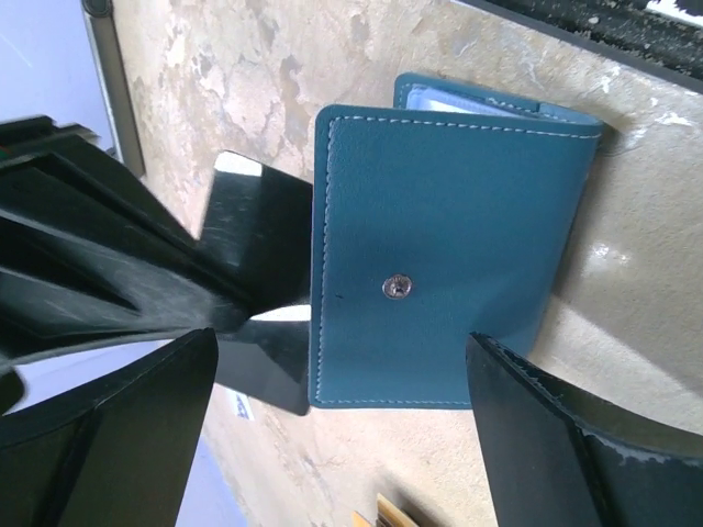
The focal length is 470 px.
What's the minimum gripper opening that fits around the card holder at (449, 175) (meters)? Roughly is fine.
It's about 0.07 m across.
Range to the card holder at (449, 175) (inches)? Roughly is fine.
5 in, roughly.
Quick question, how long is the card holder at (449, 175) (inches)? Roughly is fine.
Best guess, 4 in.
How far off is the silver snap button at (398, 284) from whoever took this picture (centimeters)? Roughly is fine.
14 cm, roughly.
